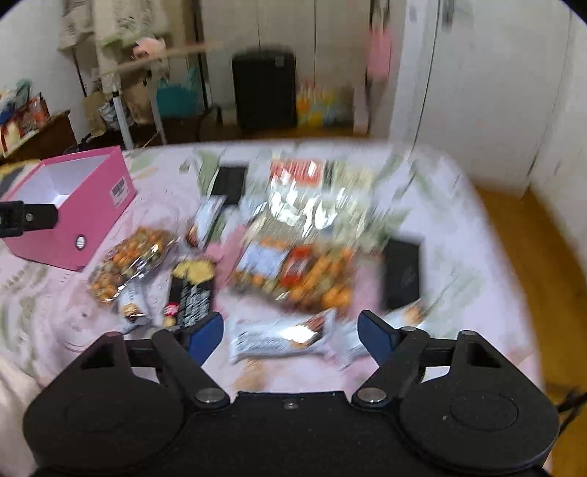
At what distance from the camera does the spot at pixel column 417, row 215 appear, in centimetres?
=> Its depth is about 38.9 cm.
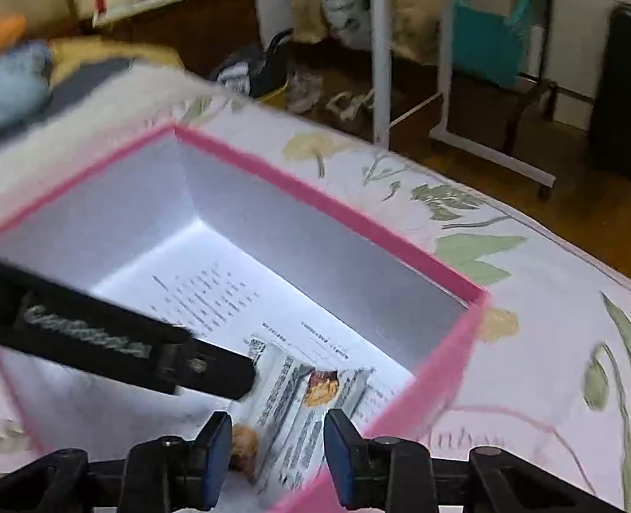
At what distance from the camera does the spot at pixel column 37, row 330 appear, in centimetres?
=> Its depth is about 10.5 cm.
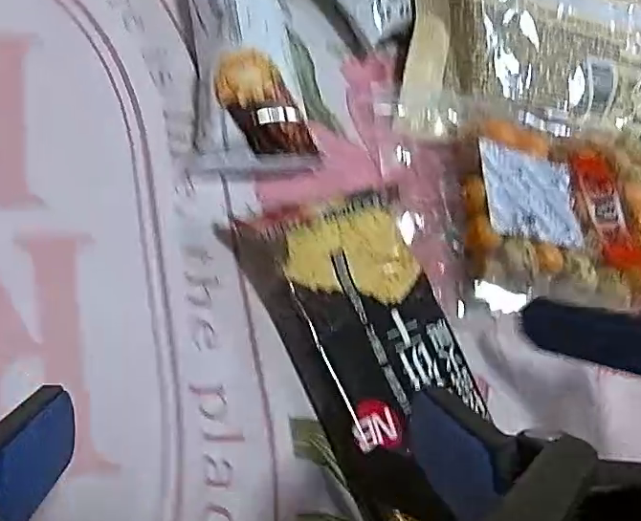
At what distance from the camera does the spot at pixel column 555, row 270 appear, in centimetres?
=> Its depth is about 26.3 cm.
